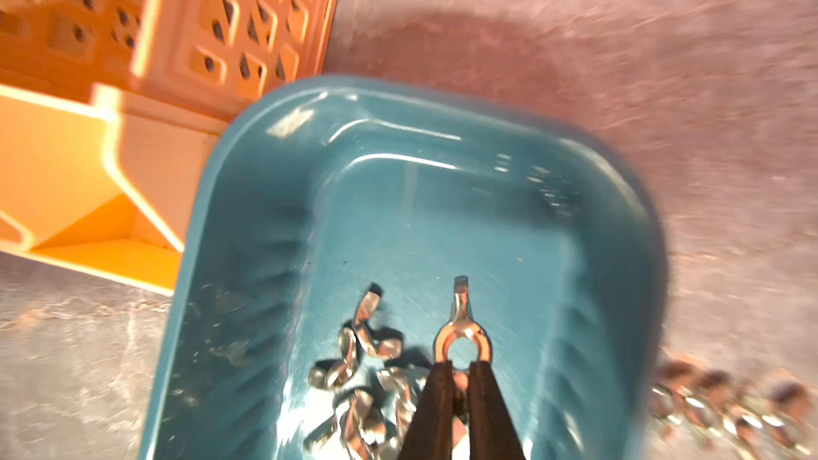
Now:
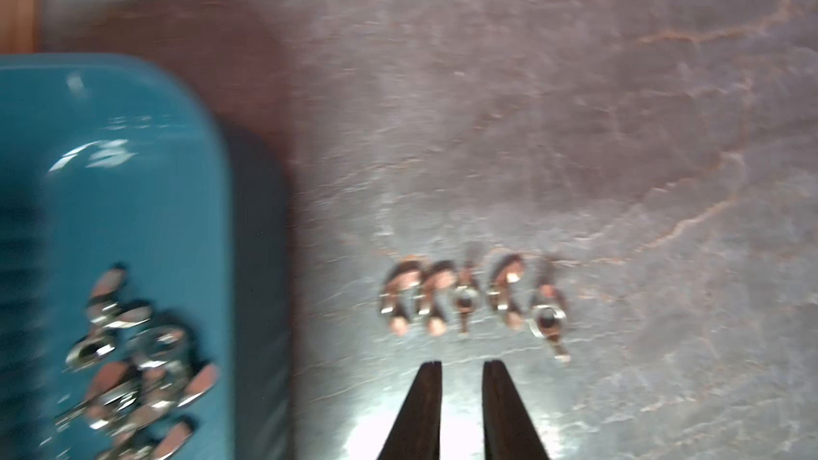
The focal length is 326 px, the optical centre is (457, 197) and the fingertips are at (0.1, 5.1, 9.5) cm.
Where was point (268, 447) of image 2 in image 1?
out of view
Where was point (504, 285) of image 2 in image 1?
[789, 418]
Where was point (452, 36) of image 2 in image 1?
[778, 136]
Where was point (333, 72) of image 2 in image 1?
[640, 142]
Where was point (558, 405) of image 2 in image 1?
out of view
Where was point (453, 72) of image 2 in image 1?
[771, 175]
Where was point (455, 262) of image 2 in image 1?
[732, 375]
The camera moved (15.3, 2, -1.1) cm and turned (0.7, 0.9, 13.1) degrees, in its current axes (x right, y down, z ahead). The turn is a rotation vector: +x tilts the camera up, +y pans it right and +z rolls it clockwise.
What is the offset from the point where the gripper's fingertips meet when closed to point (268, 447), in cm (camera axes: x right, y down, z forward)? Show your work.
Match in image 1: out of view, so can't triangulate
Depth by eye ≈ 14.6 cm
Right of the camera ≈ -8.5 cm
Down from the camera ≈ 10.5 cm
Offset = (right, down, depth) − fingertips = (-8.5, 10.5, 14.6) − (0.1, 5.1, 9.5) = (-8.6, 5.4, 5.1) cm
Between the fingers? no
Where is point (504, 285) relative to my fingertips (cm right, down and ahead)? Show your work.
Match in image 1: (789, 418)
Lens distortion: small
Corrected for the turn = (789, 418) rotated by (-0.7, -0.9, -13.1) degrees = (822, 340)
Disparity in x = 822 − 504 = 318 px
Pixels from centre = 822 − 457 = 365 px
Depth = (focal length × move right − pixels from centre × move ahead) ÷ disparity = (326 × 15.3 − 365 × (-1.1)) ÷ 318 = (4987.8 − (-401.5)) ÷ 318 = 5389.3 ÷ 318 = 16.9 cm
Right of the camera ≈ 2.4 cm
Down from the camera ≈ 4.2 cm
Offset = (right, down, depth) − fingertips = (2.4, 4.2, 16.9) − (0.1, 5.1, 9.5) = (2.3, -0.9, 7.4) cm
Between the fingers? no
